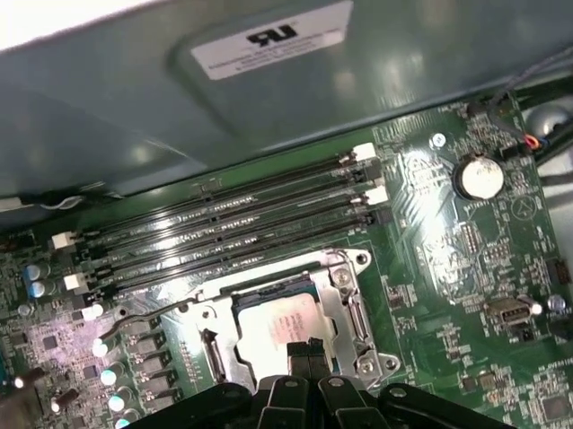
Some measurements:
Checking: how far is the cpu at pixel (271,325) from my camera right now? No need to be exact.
~17 cm

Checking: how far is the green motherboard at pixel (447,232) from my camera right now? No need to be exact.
~18 cm

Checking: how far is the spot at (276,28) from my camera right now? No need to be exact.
~6 cm

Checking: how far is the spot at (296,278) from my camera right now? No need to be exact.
~18 cm

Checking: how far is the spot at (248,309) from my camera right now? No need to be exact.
~17 cm

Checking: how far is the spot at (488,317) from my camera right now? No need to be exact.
~18 cm

